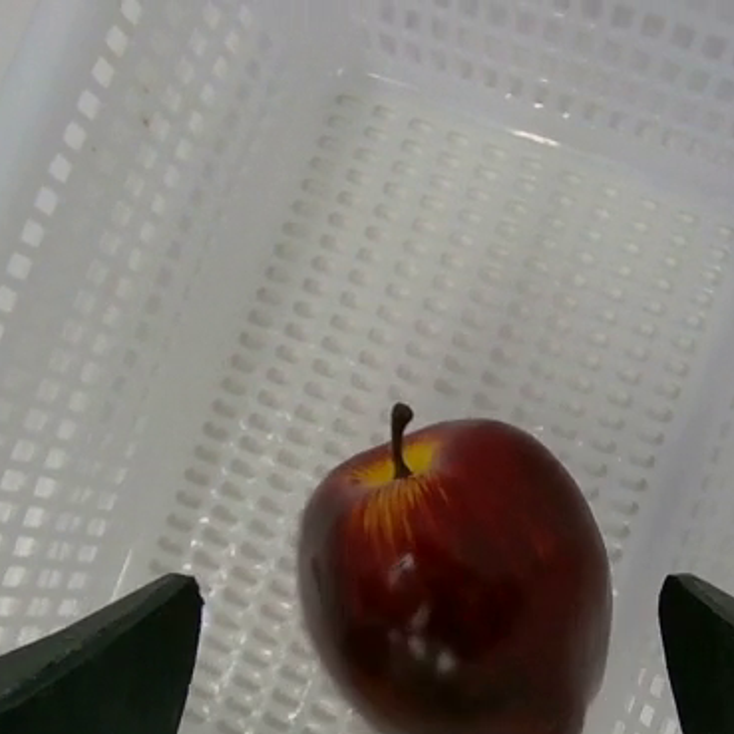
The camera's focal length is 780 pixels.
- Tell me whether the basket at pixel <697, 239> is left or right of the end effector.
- right
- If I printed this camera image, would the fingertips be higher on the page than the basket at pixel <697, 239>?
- no
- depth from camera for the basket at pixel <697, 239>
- around 30 cm
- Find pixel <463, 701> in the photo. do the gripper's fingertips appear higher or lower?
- higher
